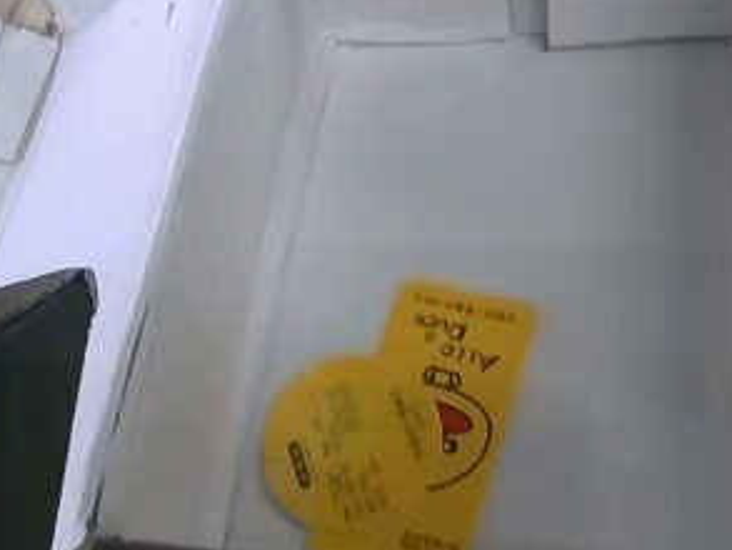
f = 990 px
Along the viewing direction, how far away is the yellow paper tag at <395, 431>? (Unit: meters) A rough figure will do. Just the number. 0.24
Estimate the extra distance from the camera to the spot at pixel <26, 131> compared with the spot at pixel <266, 116>. (Unit: meters) A rough figure will do. Just the number. 0.04
Quick sanity check: the spot at pixel <518, 286> more than 0.2 m out from the camera? yes
Find the depth of the spot at pixel <370, 361>. (Unit: meters) A rough figure will do. Just the number. 0.25
